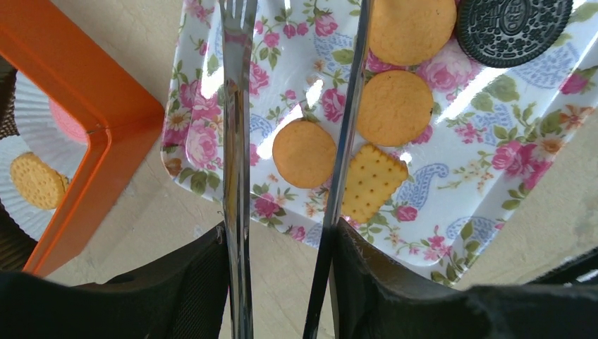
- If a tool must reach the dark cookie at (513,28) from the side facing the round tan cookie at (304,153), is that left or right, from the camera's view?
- left
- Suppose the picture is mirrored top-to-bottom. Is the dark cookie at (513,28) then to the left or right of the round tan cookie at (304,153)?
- right
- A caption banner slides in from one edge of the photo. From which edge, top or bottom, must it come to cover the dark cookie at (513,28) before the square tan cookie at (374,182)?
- top
